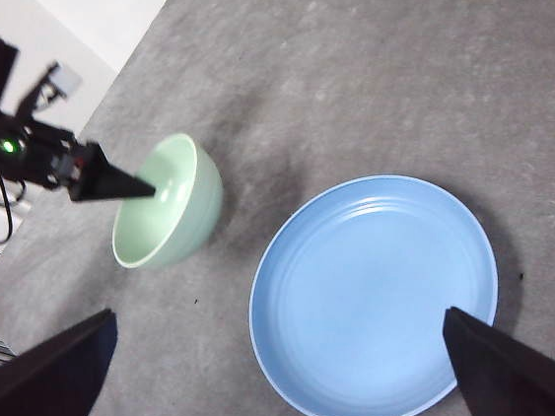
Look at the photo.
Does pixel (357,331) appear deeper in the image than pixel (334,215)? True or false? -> false
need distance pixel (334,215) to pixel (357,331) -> ~0.107 m
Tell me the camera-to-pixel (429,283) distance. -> 0.333 m.
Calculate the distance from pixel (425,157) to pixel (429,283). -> About 0.121 m.
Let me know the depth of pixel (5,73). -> 0.383 m or so.
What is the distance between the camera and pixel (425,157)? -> Close to 0.396 m.
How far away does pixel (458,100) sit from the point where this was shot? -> Pixel (458,100) sits about 0.406 m away.
